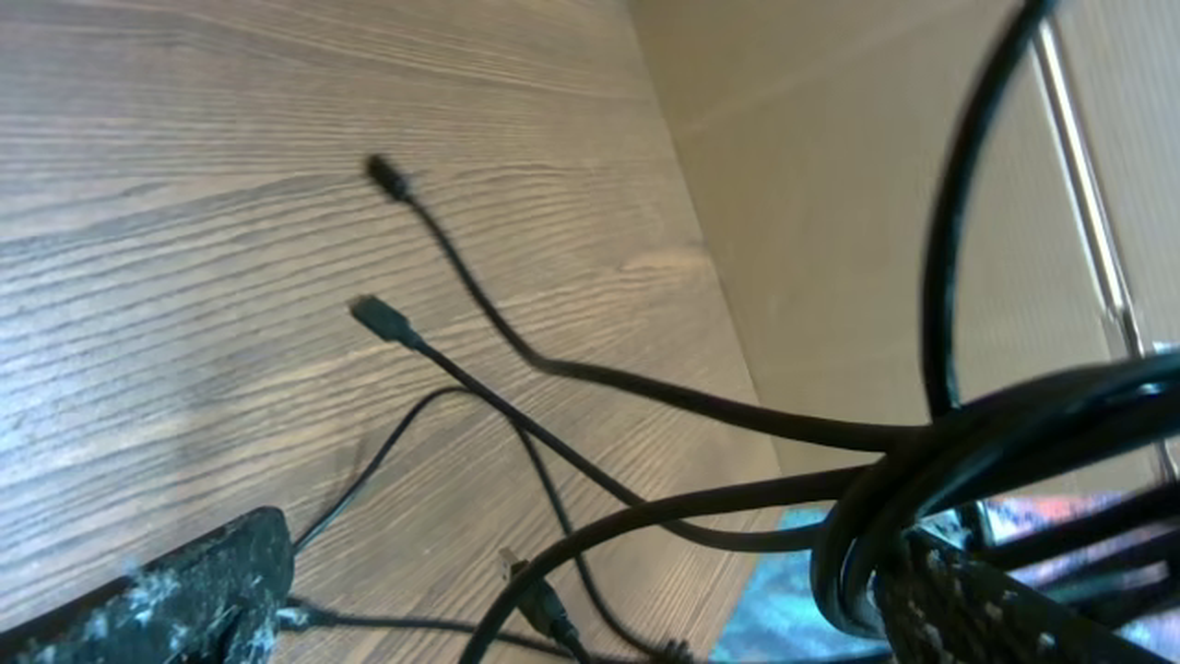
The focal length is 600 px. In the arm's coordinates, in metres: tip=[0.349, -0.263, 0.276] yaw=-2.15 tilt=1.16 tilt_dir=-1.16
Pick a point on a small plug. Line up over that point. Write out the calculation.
Small plug: at (375, 314)
Where the gripper would land: (70, 571)
Gap right in the picture ≈ 0.120 m
Gap up in the picture ≈ 0.167 m
Picture right, in the arm's axes = (cos(yaw), sin(yaw)) = (cos(-2.15), sin(-2.15)) = (-0.547, -0.837)
Picture up, in the arm's axes = (-sin(yaw), cos(yaw)) = (0.837, -0.547)
Move = gap right × picture right + gap up × picture up = 0.120 × (-0.547, -0.837) + 0.167 × (0.837, -0.547) = (0.074, -0.192) m
Goal = tip + move = (0.349, -0.263) + (0.074, -0.192) = (0.423, -0.455) m
Length of the move = √(0.074² + (-0.192)²) = 0.206 m
Lined up already (within 0.02 m)? 0.206 ≥ 0.02, so no
